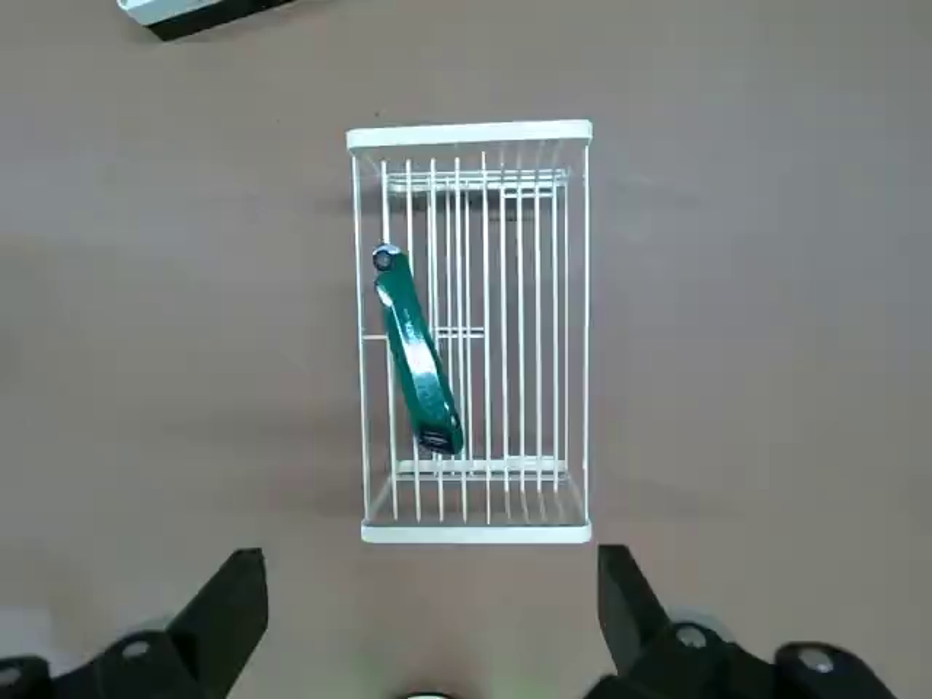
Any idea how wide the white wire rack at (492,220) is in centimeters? roughly 24.0cm
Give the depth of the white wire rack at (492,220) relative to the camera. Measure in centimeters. roughly 58.1cm
